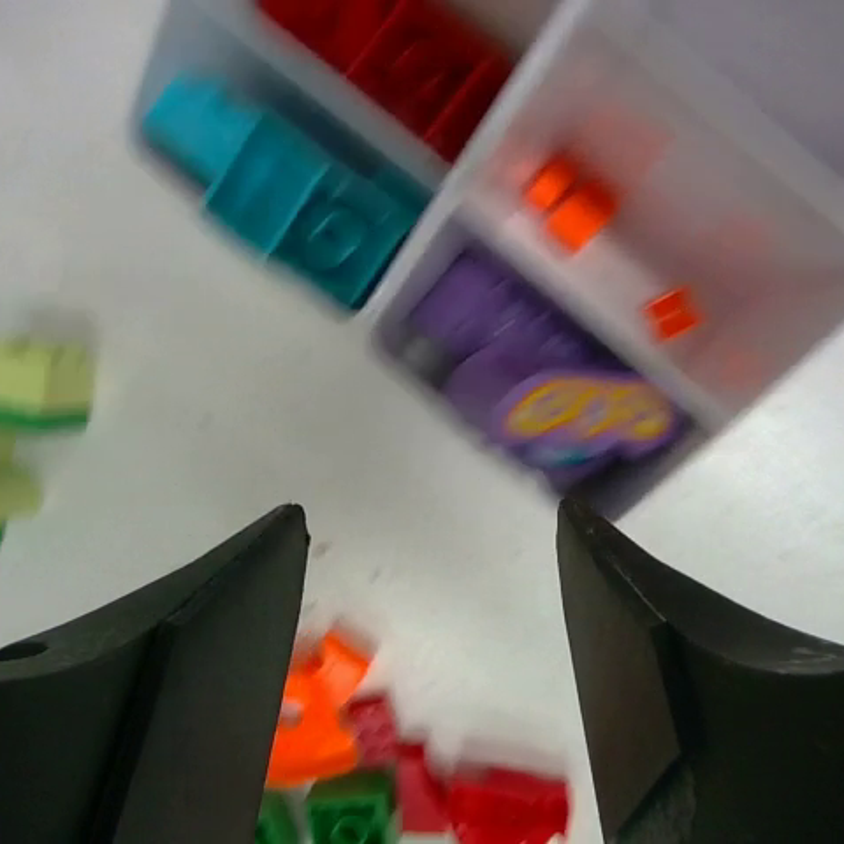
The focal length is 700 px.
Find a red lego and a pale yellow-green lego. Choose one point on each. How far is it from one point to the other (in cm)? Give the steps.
Red lego: pixel (419, 790), depth: about 27.7 cm
Pale yellow-green lego: pixel (20, 373), depth: about 25.5 cm
Gap across the image: about 22.1 cm
Depth gap = 27.7 - 25.5 = 2.2 cm
Distance = sqrt(gap across the image^2 + depth gap^2) = sqrt(22.1^2 + 2.2^2) = 22.2 cm
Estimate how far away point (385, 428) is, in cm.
27.8
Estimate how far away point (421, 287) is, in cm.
21.5
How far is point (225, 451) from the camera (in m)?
0.284
